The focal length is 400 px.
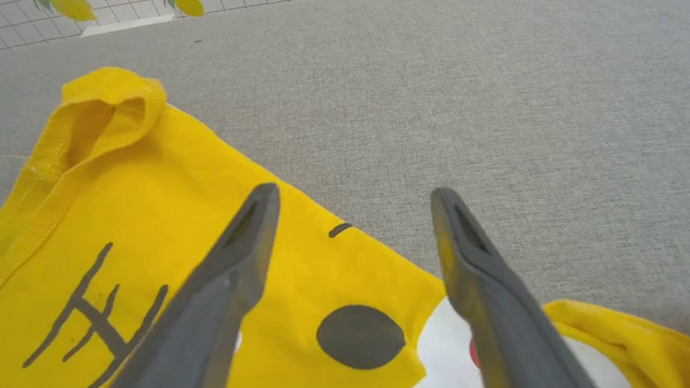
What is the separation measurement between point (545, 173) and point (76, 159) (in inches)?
9.34

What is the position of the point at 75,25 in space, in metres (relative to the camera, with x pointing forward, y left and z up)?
(0.868, 0.628, 0.392)

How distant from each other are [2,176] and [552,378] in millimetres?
320

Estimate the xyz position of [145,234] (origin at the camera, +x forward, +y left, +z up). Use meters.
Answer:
(0.177, 0.089, -0.018)

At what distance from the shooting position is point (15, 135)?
0.277m

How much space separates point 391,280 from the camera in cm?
16.5

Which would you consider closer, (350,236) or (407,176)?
(350,236)

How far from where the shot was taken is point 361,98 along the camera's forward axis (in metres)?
0.253

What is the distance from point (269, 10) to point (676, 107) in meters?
0.328

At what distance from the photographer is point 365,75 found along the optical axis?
0.267m

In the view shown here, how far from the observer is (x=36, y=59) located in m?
0.360

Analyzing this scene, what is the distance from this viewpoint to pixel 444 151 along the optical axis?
0.219 m

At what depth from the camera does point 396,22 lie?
0.310m

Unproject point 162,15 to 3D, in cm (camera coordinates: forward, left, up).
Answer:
(85.8, 41.6, 40.5)

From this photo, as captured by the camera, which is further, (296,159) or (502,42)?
(502,42)

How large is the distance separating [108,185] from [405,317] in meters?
0.151

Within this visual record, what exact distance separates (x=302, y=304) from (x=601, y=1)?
1.085 feet

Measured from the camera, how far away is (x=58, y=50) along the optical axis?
0.366 meters

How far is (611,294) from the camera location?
0.169 m

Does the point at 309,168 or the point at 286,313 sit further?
the point at 309,168

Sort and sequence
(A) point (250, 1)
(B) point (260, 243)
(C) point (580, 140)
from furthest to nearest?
(A) point (250, 1) → (C) point (580, 140) → (B) point (260, 243)

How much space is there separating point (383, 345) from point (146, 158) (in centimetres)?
14.1

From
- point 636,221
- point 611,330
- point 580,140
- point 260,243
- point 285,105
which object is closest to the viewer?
point 260,243
